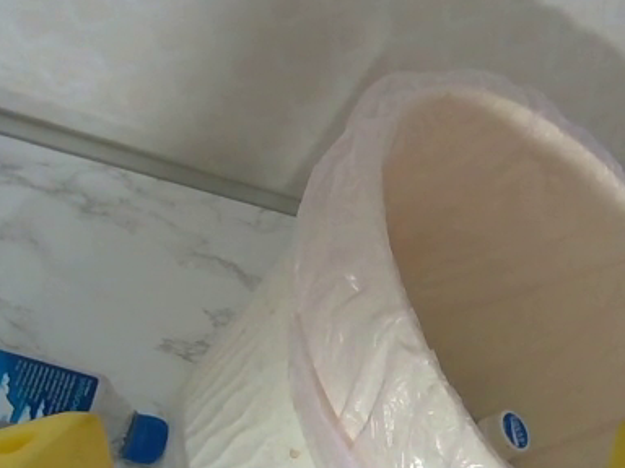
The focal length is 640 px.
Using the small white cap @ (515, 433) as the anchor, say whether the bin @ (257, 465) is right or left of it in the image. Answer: left
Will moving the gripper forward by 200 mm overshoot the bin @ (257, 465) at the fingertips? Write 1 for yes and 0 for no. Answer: 1
